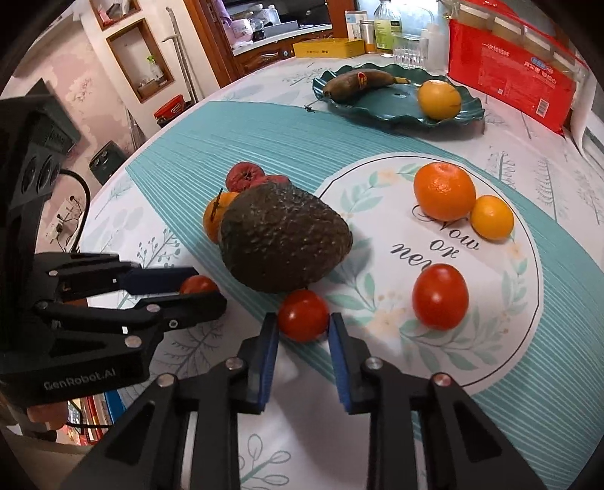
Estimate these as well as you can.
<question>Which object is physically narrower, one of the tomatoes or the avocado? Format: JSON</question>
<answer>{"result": "tomatoes"}</answer>
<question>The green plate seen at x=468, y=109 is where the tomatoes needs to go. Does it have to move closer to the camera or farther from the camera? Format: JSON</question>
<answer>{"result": "farther"}</answer>
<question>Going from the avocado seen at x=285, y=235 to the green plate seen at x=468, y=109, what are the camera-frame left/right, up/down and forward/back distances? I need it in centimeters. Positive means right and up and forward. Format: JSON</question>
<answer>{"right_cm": 22.7, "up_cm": 18.8, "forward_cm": 9.3}</answer>
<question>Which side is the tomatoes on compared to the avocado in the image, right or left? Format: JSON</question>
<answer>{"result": "right"}</answer>
